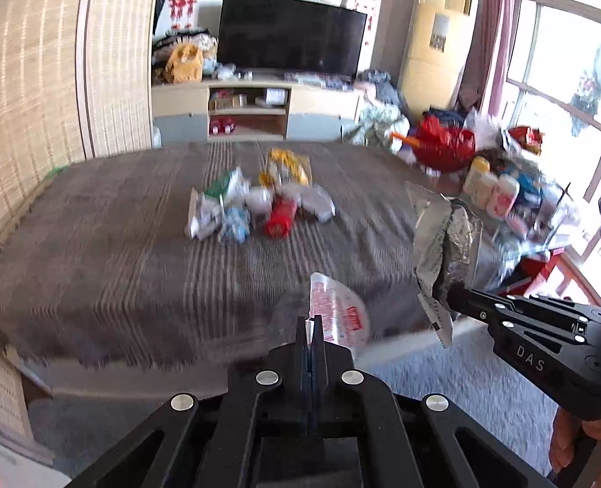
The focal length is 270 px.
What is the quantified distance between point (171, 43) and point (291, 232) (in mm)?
1798

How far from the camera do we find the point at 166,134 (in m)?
1.474

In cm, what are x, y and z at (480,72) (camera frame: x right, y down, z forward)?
(146.0, -144.5, 152.7)

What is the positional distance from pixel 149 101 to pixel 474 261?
1352 mm

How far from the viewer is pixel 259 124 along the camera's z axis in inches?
68.31

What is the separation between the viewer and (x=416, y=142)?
69.1 cm

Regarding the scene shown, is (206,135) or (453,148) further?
(206,135)

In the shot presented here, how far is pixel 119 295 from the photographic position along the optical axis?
0.862ft

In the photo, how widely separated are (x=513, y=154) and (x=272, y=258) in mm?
754

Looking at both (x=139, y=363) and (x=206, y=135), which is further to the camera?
(x=206, y=135)

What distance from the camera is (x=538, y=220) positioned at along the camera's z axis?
55.2 centimetres

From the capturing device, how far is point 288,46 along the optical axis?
1.617 m

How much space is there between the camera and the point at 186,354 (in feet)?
1.108

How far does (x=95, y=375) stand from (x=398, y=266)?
624mm

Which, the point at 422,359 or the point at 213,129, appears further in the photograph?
the point at 213,129

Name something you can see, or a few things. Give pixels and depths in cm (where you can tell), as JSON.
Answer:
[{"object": "round clear plastic lid", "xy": [339, 314]}, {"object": "woven screen", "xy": [15, 118]}, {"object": "TV", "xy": [290, 38], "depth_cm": 158.5}]

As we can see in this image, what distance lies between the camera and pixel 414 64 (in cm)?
165.4

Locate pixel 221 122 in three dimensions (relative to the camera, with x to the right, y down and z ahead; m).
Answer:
(-0.528, -0.814, 1.638)
